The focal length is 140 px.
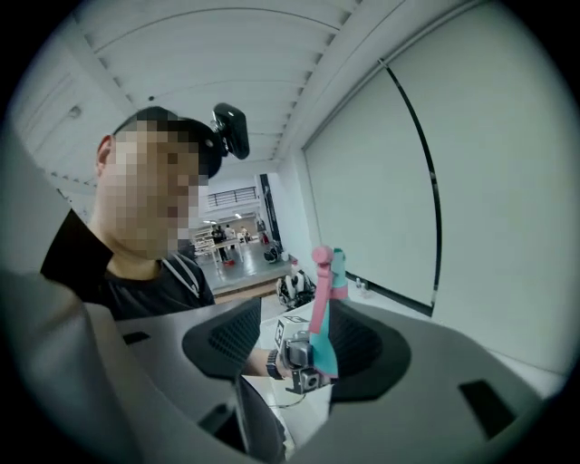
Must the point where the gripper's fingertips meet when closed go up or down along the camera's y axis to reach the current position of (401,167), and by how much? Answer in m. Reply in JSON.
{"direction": "up", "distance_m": 0.577}

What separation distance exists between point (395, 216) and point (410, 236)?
21.4 centimetres

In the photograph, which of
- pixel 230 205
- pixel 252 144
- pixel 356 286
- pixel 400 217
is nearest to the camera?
pixel 400 217

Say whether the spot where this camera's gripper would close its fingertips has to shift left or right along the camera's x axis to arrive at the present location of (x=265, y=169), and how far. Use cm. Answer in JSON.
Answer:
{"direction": "left", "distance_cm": 68.3}

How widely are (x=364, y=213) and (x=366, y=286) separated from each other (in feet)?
3.040

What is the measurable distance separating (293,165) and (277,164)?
100.5cm

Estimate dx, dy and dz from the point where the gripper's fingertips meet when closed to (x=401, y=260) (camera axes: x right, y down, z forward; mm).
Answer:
(984, 188, 933)

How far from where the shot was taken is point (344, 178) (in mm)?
1500

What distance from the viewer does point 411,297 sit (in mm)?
953

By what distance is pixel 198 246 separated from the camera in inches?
222.60

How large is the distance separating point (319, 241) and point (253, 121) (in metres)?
2.250

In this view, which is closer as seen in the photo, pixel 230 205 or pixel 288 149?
pixel 288 149

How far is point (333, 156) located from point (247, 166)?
2307 millimetres

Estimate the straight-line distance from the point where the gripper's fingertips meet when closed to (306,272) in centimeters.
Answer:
307.1

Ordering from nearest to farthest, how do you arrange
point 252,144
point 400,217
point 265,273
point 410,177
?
point 410,177 < point 400,217 < point 252,144 < point 265,273

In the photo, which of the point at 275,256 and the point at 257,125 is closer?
the point at 257,125

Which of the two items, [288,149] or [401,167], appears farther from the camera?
[288,149]

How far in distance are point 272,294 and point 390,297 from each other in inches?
111.93

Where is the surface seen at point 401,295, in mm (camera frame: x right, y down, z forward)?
(1114, 641, 1125)

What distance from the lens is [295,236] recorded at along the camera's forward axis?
3.172 metres

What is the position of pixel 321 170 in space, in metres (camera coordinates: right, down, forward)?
(0.417, -0.941, 1.904)

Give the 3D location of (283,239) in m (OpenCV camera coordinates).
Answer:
(-0.332, 0.190, 4.485)

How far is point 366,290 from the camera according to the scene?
1554mm

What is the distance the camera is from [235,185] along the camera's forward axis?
6.532m

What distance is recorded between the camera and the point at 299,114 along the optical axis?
1.445 m

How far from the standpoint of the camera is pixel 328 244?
88.47 inches

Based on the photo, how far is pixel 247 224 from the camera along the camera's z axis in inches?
275.90
